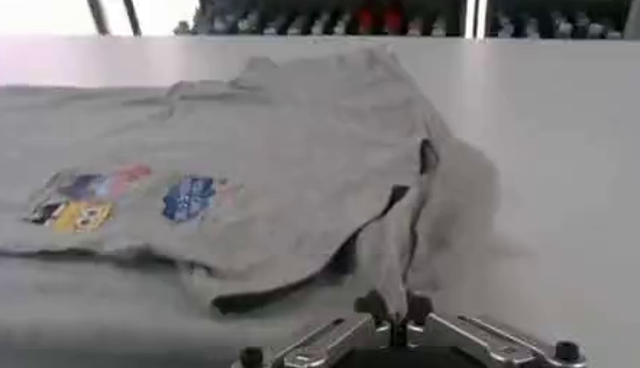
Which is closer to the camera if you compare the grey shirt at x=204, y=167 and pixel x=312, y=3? The grey shirt at x=204, y=167.
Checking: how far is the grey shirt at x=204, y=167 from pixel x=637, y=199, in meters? 0.326 meters.
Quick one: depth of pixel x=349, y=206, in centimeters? 32.0 centimeters.
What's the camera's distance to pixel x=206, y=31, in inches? 61.0 inches.
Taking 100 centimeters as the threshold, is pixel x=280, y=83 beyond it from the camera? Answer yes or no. No.
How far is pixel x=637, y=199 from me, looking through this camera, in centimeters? 31.7 centimeters.
